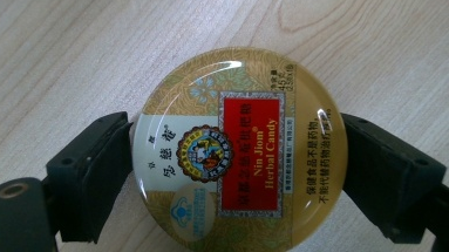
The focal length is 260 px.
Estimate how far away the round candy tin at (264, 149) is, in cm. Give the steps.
Actual size ≈ 6.1 cm
Opposite edges: (134, 149), (346, 149)
Apparent size = 346 - 134 = 212 px
Depth = focal length × actual size / apparent size = 260 × 6.1 / 212 = 7.5 cm
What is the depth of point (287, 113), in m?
0.082
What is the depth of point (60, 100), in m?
0.108
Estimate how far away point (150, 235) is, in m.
0.108
